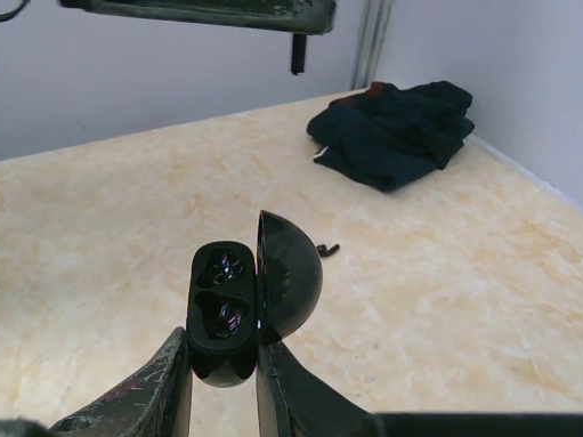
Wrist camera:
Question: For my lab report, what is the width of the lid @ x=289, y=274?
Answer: 18 millimetres

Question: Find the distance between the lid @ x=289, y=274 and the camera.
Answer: 121 millimetres

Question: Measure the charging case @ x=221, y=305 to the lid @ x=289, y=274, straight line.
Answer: 23 millimetres

